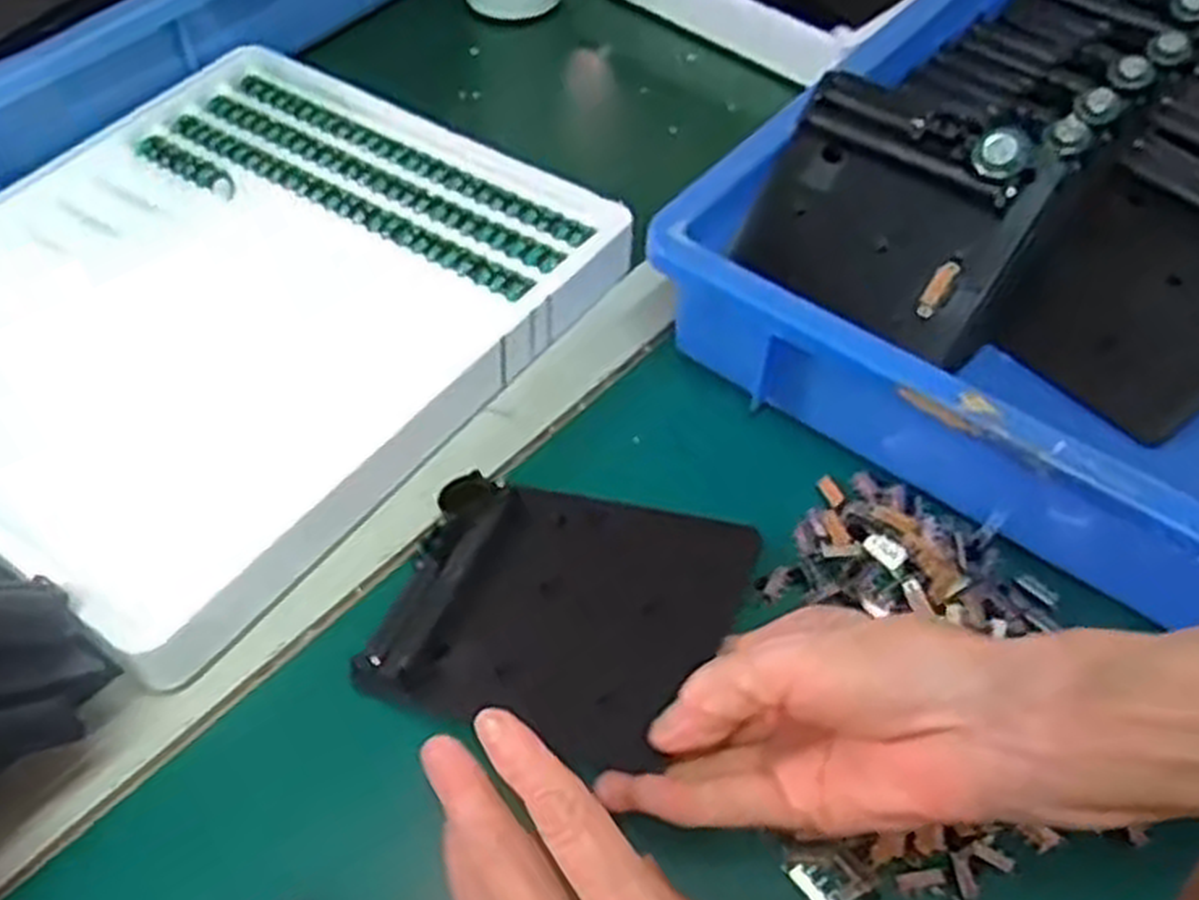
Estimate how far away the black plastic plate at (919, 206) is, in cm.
43.0
